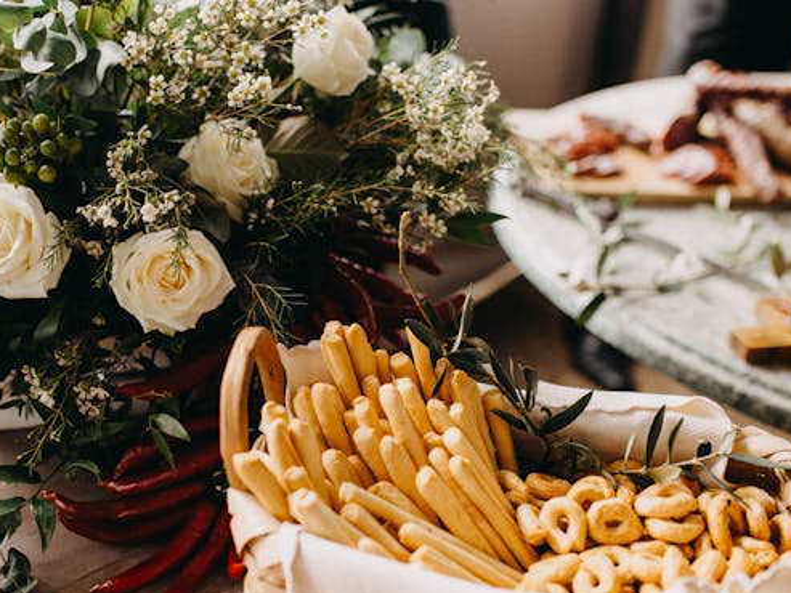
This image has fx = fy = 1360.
Does the taralli ring at (665, 500) sit beyond the 57 centimeters mark from the camera? Yes or no?
yes
Where along the depth axis is the red chili pepper at (127, 504), counting from the camera, in centimetres?
approximately 97.9 centimeters
Tell me the distance between the camera and the breadstick at (470, 508). (Unit: centimetres)
approximately 81.0 centimeters
Which of these is closer to the viewer: the surface at (252, 510) or the surface at (419, 90)?
the surface at (252, 510)
How far off is the surface at (615, 455) from whoever took this picture, in centimetres?
approximately 87.2 centimeters
How far would I have to move to get from the taralli ring at (665, 500) to the red chili pepper at (127, 504) in a straight line, in centimetres?
approximately 38.6 centimeters
Please tell me the depth of the surface at (684, 270) as seen from the camera. (Unit: centimetres)
approximately 127.4 centimeters
